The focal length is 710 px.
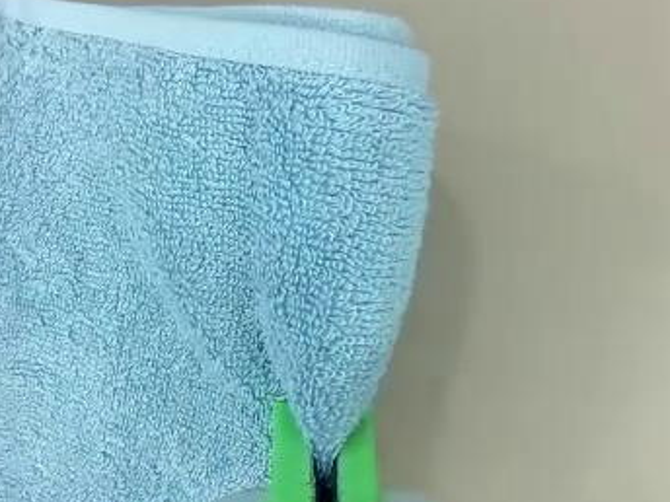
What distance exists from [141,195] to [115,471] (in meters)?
0.065

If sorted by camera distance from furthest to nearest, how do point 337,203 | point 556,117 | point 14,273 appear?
point 556,117 → point 14,273 → point 337,203

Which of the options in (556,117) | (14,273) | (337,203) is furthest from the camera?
(556,117)

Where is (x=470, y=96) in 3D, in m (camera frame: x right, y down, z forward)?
(0.038, -0.043, 0.193)

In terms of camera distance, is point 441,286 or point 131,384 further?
point 441,286

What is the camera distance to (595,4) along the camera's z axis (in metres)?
0.188

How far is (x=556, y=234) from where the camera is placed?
0.659 feet

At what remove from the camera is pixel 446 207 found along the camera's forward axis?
0.651 ft

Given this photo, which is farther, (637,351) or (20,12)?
(637,351)

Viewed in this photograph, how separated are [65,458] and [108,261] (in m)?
0.050

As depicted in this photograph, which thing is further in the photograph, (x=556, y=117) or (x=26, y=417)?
(x=556, y=117)

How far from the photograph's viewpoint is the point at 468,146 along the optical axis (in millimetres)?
195

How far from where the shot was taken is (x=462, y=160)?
0.196 m

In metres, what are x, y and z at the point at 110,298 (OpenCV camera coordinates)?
(-0.047, 0.010, 0.144)

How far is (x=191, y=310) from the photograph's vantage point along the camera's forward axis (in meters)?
0.141

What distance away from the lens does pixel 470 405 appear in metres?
0.210

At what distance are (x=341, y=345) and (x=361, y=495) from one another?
0.089 feet

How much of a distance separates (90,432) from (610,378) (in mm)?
155

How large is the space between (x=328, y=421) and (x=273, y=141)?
0.171ft

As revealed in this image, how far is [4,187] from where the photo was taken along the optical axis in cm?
14.2

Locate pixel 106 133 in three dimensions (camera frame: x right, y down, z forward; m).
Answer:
(-0.046, -0.024, 0.136)

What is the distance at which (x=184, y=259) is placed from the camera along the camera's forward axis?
0.454ft

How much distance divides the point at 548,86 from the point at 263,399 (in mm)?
119
